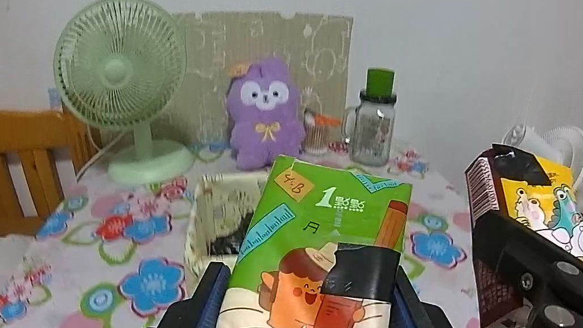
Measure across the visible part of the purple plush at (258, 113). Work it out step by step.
True size ≈ 13.2 cm
Edge pixels: (229, 117), (299, 108)
Apparent size = sqrt((299 - 229)^2 + (117 - 108)^2) = 71 px
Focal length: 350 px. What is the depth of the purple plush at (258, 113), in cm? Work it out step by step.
Depth = focal length * true size / apparent size = 350 * 13.2 / 71 = 65.1 cm
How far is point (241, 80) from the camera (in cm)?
64.9
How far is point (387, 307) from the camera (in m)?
0.096
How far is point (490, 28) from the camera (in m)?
0.727
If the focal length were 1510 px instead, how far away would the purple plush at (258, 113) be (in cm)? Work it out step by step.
Depth = focal length * true size / apparent size = 1510 * 13.2 / 71 = 280.7 cm
